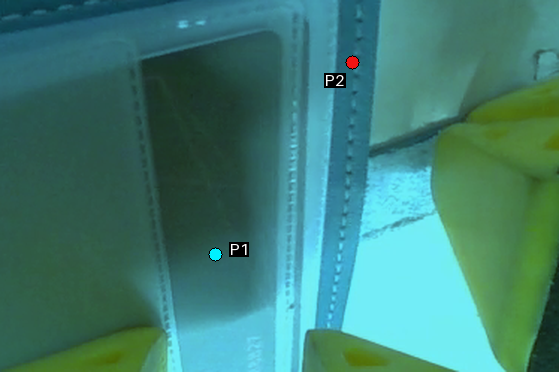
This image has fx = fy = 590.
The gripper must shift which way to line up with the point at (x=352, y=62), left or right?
right

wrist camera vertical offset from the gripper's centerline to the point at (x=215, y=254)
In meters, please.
up: 0.016

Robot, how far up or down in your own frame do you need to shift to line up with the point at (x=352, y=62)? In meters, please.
up: 0.044

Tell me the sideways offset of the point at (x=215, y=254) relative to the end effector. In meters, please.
left: 0.003

